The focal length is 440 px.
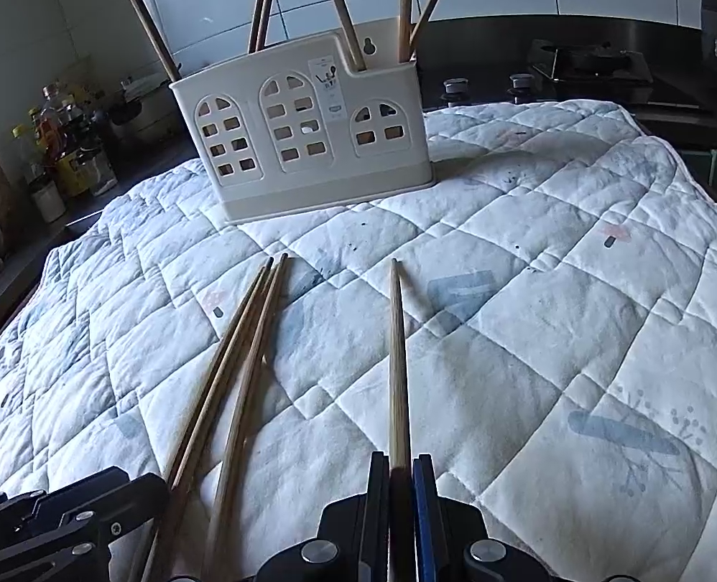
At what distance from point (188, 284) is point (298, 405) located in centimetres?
17.5

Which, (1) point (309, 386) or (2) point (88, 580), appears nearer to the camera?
(2) point (88, 580)

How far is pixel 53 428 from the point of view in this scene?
240mm

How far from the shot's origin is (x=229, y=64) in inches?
11.93

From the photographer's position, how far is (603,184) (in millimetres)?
311

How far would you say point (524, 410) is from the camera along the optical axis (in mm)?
173

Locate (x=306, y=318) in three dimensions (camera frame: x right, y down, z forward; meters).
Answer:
(-0.030, 0.016, 0.258)

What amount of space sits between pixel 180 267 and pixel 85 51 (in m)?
1.225

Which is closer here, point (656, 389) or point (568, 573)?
point (568, 573)

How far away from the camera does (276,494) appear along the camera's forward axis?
16.9 centimetres

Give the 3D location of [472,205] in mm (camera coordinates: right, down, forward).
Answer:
(84, -66, 322)

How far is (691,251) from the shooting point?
0.226 m

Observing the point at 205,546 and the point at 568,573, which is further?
the point at 205,546

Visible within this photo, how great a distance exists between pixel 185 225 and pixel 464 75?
2.224 feet

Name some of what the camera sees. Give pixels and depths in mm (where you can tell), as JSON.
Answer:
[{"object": "stove", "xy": [590, 64], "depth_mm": 668}, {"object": "single paler chopstick", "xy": [396, 385]}]

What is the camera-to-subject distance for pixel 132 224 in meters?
0.507

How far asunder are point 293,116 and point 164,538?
30.0 centimetres

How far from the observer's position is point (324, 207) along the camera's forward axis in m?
0.376
